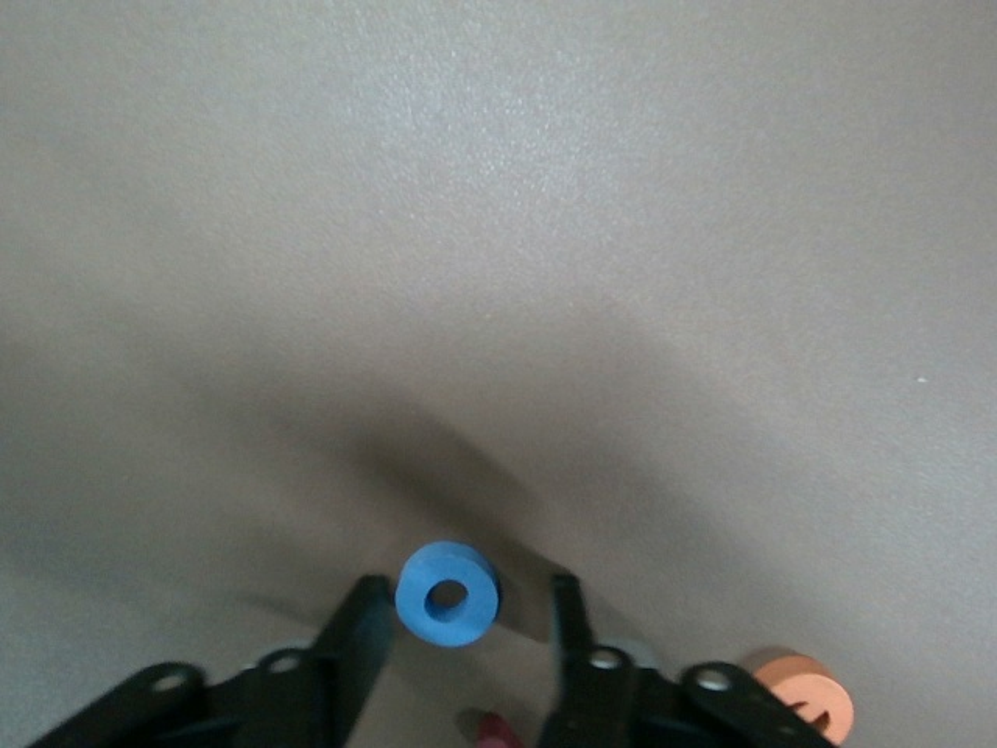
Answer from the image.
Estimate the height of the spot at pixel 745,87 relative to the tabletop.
It's 0.000 metres up.

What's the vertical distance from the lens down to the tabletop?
The camera is at 0.140 metres.

